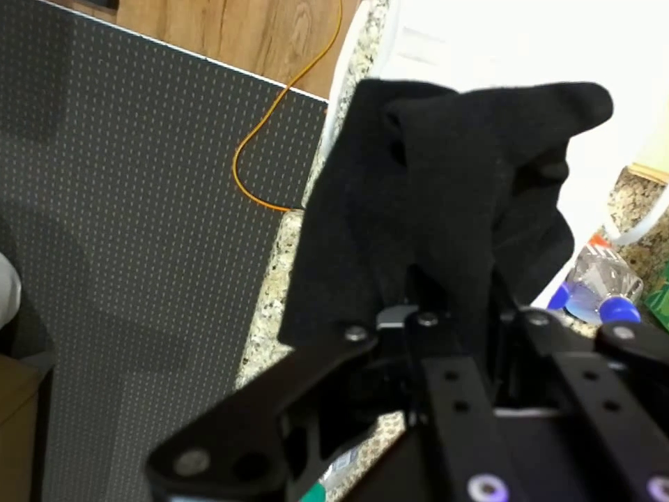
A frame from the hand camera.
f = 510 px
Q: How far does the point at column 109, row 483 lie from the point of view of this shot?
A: 203 cm
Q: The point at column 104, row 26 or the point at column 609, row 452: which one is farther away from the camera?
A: The point at column 104, row 26
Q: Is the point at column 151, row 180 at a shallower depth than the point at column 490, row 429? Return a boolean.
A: False
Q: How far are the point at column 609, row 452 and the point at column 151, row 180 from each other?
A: 161 cm
